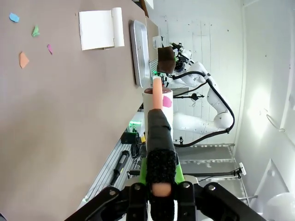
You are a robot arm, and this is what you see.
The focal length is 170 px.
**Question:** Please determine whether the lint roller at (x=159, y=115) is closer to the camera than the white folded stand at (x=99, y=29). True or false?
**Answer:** true

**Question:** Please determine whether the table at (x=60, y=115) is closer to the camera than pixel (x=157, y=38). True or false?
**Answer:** true

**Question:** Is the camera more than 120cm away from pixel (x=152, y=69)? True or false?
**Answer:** true

